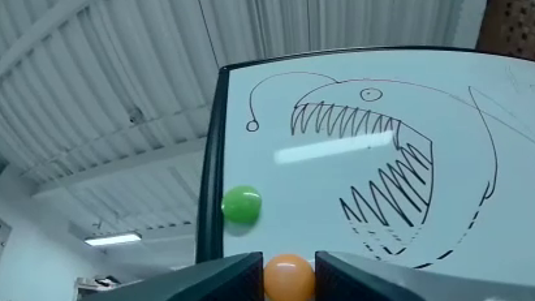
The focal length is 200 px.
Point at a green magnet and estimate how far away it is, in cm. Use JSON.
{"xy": [244, 206], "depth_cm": 13.4}
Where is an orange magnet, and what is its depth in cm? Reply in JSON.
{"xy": [290, 280], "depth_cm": 9.8}
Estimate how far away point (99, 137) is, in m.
1.572
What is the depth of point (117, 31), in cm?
102.1
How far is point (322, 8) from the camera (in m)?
1.228
